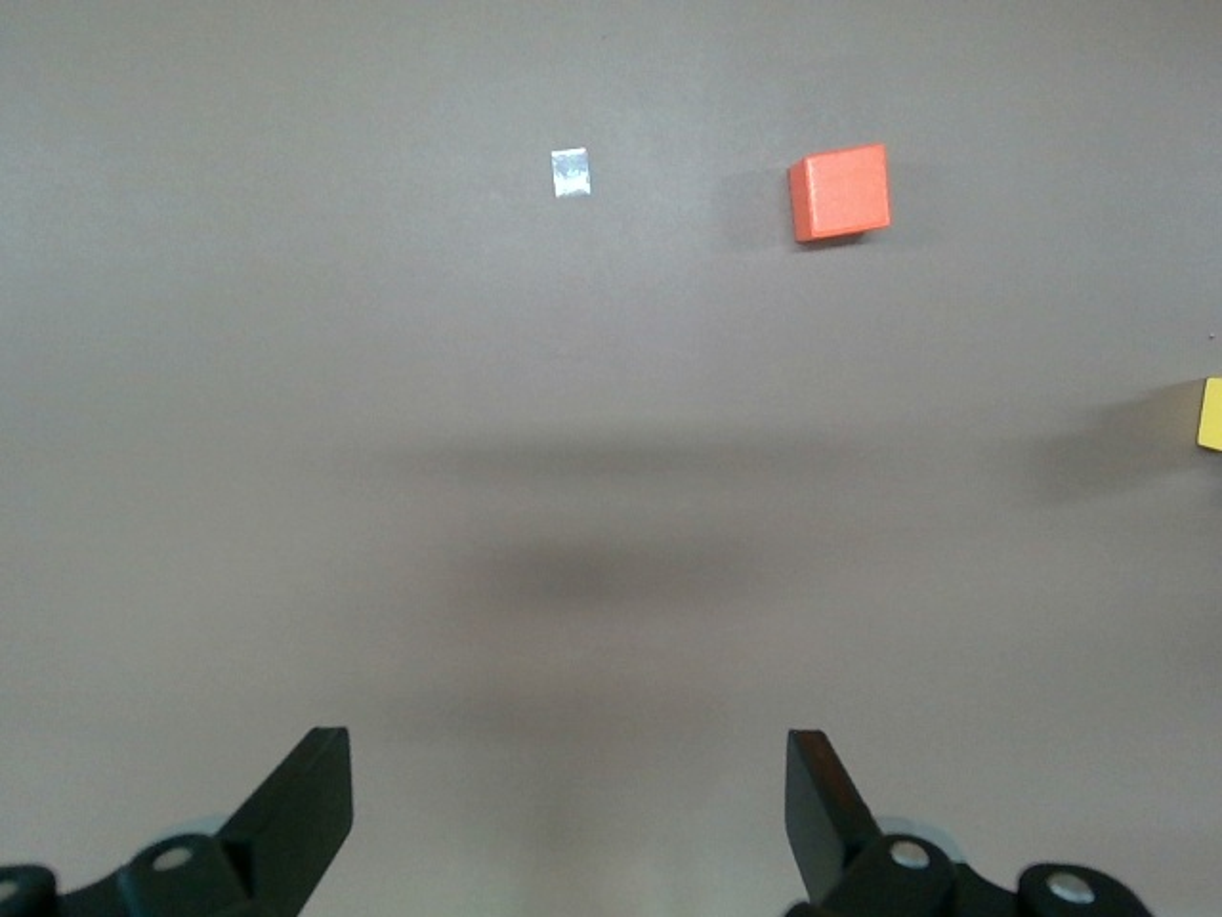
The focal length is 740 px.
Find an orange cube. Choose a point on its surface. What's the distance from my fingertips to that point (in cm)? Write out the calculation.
Where the fingertips would meet: at (570, 746), depth ≈ 16.4 cm
Orange cube: at (837, 190), depth ≈ 46.0 cm
Ahead = object depth − fingertip depth = 46.0 − 16.4 = 29.6 cm
Right of the fingertips ≈ 14.8 cm
Down from the fingertips ≈ -23.5 cm
Straight-line distance = √(ahead² + right² + down²) = √(29.6² + 14.8² + (-23.5)²) = 40.6 cm
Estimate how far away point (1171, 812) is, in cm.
60.9
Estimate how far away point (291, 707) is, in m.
0.602
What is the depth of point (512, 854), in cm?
63.1
